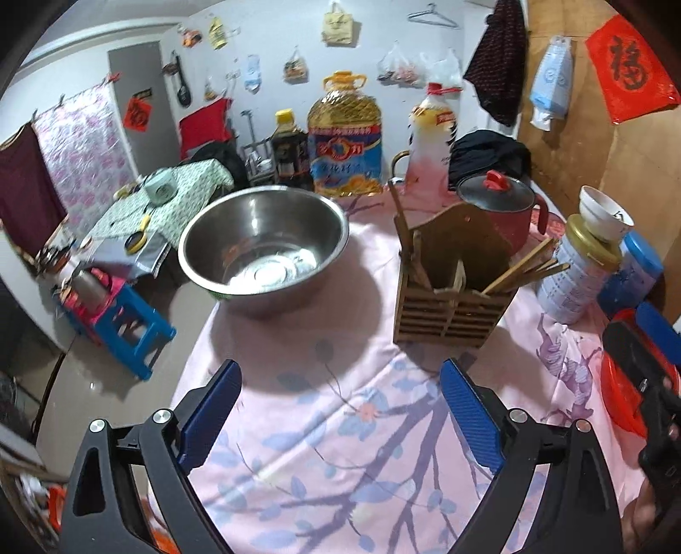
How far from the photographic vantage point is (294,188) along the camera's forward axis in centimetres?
47.9

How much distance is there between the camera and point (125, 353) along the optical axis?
3.180 feet

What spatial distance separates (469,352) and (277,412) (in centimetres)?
28.6

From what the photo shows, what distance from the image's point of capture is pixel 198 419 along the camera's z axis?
0.239 ft

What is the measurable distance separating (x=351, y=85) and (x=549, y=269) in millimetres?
506

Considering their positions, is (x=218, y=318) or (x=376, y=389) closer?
(x=376, y=389)

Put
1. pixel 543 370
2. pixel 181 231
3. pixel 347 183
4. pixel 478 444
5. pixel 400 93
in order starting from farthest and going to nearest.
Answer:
pixel 400 93
pixel 181 231
pixel 347 183
pixel 543 370
pixel 478 444

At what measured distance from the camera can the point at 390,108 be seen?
197.2cm

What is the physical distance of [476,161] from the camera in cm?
83.6

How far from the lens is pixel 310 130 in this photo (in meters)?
0.494

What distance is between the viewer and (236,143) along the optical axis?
2.341 m

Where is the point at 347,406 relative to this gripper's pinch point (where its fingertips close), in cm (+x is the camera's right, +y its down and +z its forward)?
(0.7, 11.5, 18.4)

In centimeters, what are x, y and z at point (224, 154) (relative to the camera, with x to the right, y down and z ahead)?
(-104.4, -120.4, 194.4)

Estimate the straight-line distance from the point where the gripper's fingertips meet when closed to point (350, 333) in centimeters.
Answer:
26.2

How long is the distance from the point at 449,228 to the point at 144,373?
1.546 metres

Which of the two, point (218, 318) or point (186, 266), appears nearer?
point (186, 266)

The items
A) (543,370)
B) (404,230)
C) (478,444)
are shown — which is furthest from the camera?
(543,370)

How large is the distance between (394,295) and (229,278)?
304 mm

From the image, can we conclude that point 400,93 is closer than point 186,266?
No

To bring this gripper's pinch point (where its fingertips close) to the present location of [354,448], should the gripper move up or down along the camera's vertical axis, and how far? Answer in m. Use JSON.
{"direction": "down", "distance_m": 0.157}

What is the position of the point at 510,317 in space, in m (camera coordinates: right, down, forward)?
(0.293, 0.048, 0.387)

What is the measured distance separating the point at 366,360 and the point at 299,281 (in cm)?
14.5

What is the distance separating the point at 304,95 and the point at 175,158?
157.4cm

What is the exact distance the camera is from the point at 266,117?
7.093 ft

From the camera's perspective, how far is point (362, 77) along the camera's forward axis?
1.309 feet

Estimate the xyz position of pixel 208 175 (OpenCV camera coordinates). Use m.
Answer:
(-0.943, -0.806, 1.549)

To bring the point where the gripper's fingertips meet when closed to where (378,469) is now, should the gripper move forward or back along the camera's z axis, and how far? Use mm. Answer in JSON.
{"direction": "forward", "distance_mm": 126}
